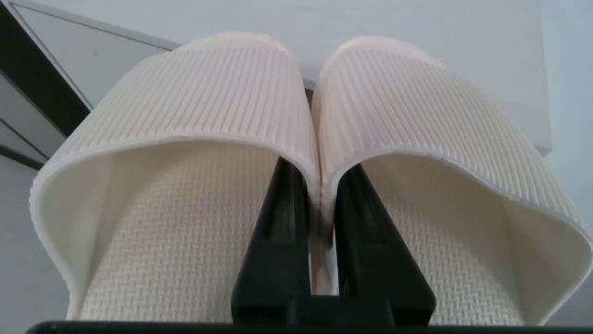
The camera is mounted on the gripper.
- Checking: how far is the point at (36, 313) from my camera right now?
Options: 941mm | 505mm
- 941mm
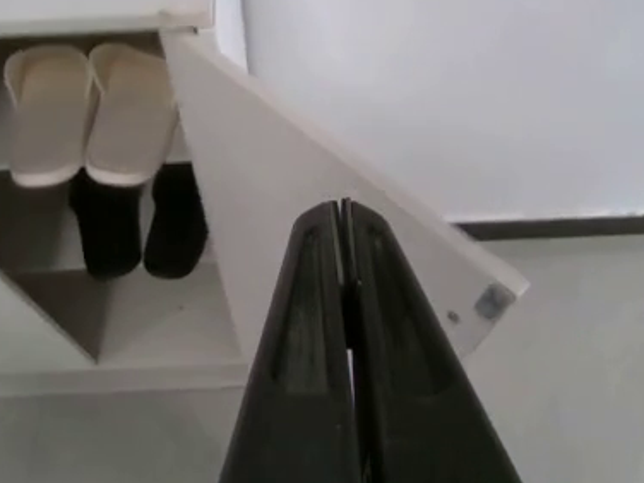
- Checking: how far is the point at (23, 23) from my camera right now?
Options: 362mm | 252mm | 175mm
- 362mm
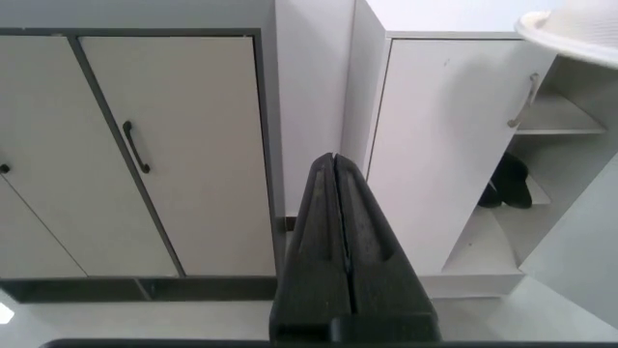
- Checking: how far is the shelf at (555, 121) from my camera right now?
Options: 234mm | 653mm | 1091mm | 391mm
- 653mm
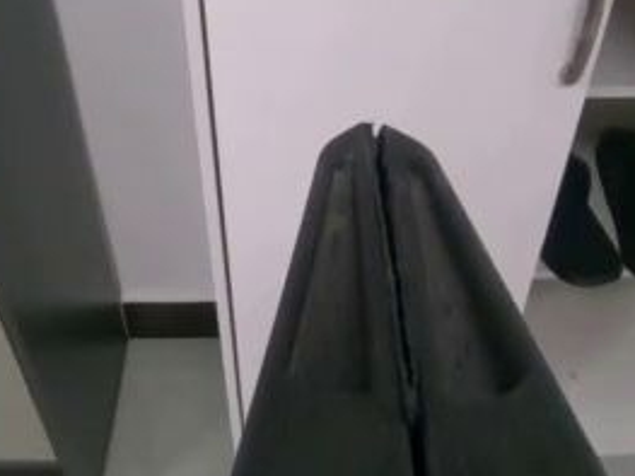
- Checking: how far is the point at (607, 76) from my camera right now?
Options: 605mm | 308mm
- 605mm
